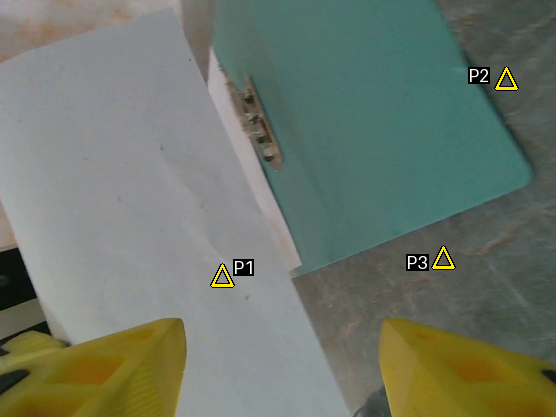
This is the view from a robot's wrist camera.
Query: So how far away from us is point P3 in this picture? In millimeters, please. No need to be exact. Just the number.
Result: 167
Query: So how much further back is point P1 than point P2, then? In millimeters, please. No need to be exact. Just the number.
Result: 85
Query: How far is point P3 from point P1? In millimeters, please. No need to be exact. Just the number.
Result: 119
